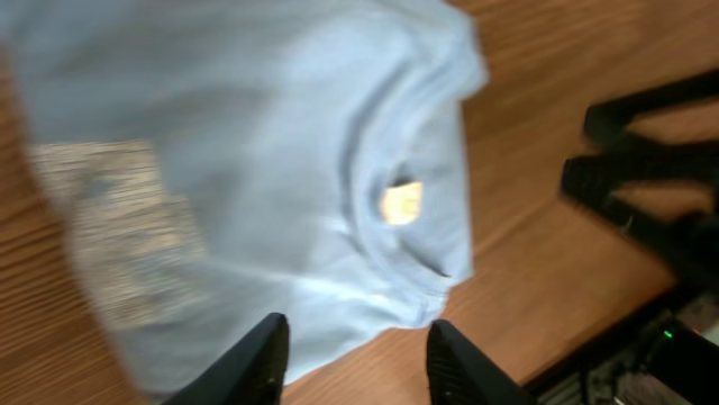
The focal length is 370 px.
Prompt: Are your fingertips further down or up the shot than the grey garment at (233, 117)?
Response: down

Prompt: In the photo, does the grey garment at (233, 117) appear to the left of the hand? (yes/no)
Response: yes

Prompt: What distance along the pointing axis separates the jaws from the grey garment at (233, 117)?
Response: 94mm

